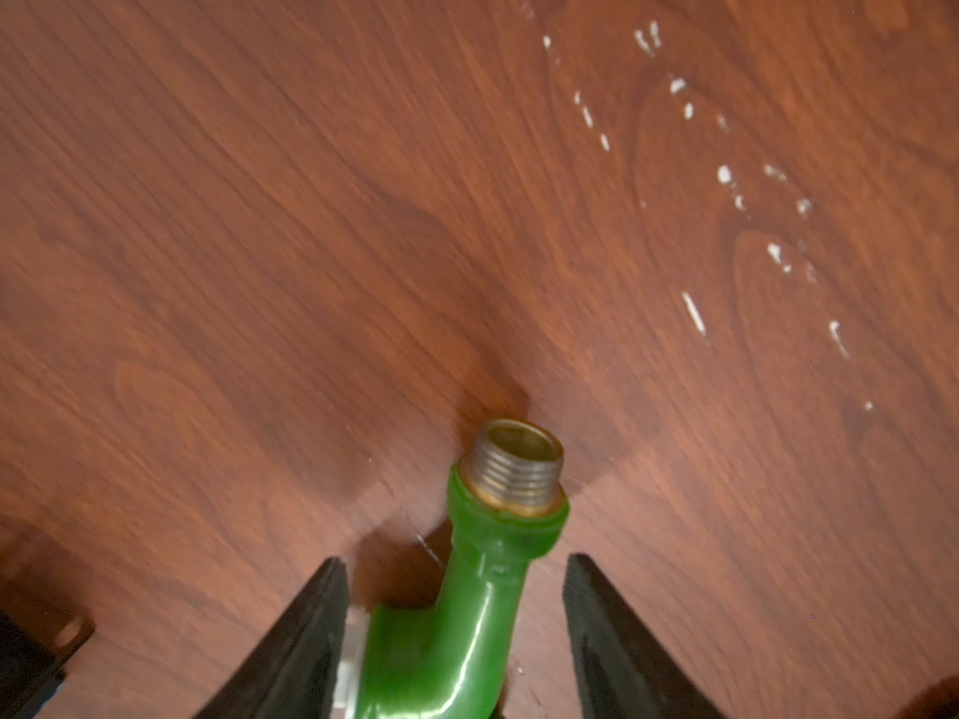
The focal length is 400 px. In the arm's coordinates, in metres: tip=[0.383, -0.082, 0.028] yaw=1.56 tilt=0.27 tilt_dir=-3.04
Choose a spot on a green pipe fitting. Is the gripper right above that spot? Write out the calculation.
Green pipe fitting: at (488, 597)
Going straight down, the gripper lands at: (465, 585)
Gap right in the image ≈ 0.005 m
Gap up in the image ≈ 0.001 m
Image right, in the arm's axes = (cos(yaw), sin(yaw)) = (cos(1.56), sin(1.56)) = (0.011, 1.000)
Image up, in the arm's axes = (-sin(yaw), cos(yaw)) = (-1.000, 0.011)
Move = gap right × image right + gap up × image up = 0.005 × (0.011, 1.000) + 0.001 × (-1.000, 0.011) = (-0.001, 0.005) m
Target = tip + move = (0.383, -0.082) + (-0.001, 0.005) = (0.382, -0.077) m
Length of the move = √((-0.001)² + 0.005²) = 0.005 m
Lined up (within 0.02 m)? 0.005 < 0.02, so yes
